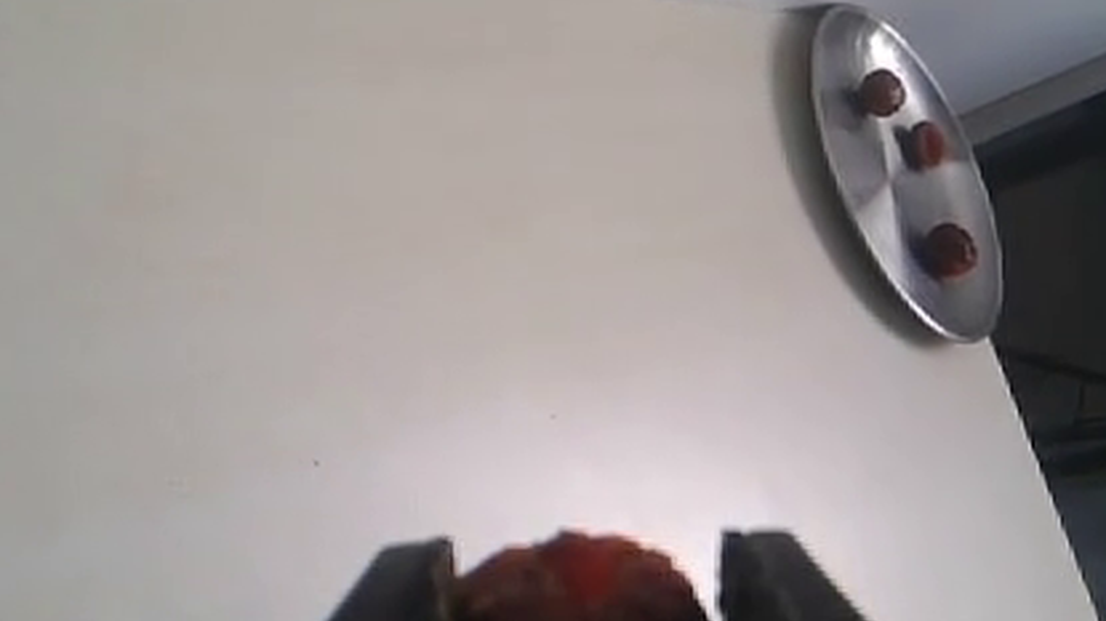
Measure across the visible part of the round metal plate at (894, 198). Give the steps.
Physical span ~ 20.8 cm
Edge pixels: (842, 6), (970, 340)
Apparent span = sqrt((970 - 842)**2 + (340 - 6)**2) = 358 px
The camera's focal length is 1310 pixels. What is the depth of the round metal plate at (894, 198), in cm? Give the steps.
Distance = focal length * physical span / apparent span = 1310 * 20.8 / 358 = 76.1 cm
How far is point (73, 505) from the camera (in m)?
0.312
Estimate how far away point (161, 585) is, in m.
0.323
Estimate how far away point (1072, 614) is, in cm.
76.2
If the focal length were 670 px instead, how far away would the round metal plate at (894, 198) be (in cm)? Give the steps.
Distance = focal length * physical span / apparent span = 670 * 20.8 / 358 = 38.9 cm
